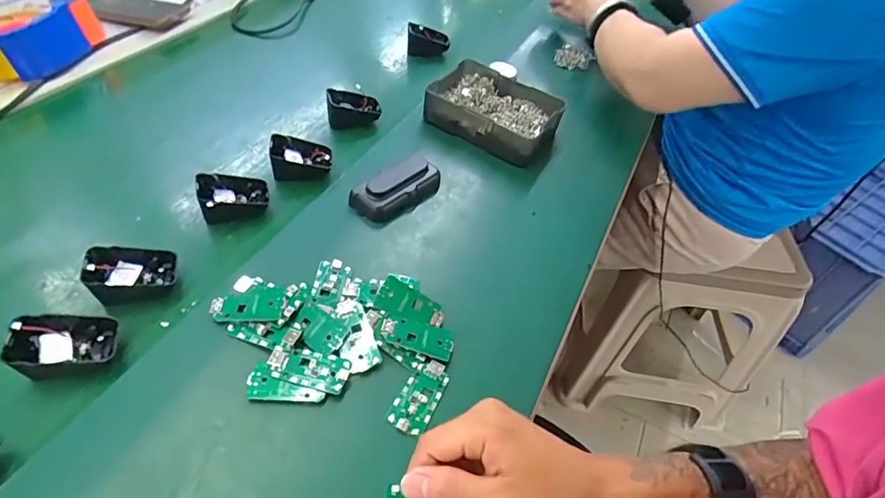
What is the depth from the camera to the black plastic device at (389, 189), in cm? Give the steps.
Opposite edges: (356, 212), (436, 167)
Physical size across the view ~ 10.3 cm
Size in pixels = sqrt((436 - 356)**2 + (212 - 167)**2) = 92 px
Focal length ~ 500 px
Distance from the camera = focal length * physical size / size in pixels = 500 * 10.3 / 92 = 56.0 cm
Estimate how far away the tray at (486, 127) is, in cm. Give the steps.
Opposite edges: (426, 87), (551, 143)
Physical size across the view ~ 18.2 cm
Size in pixels = sqrt((551 - 426)**2 + (143 - 87)**2) = 137 px
Distance from the camera = focal length * physical size / size in pixels = 500 * 18.2 / 137 = 66.4 cm
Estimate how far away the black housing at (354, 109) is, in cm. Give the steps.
Opposite edges: (327, 109), (381, 110)
Physical size across the view ~ 7.0 cm
Size in pixels = sqrt((381 - 327)**2 + (110 - 109)**2) = 54 px
Distance from the camera = focal length * physical size / size in pixels = 500 * 7.0 / 54 = 64.8 cm
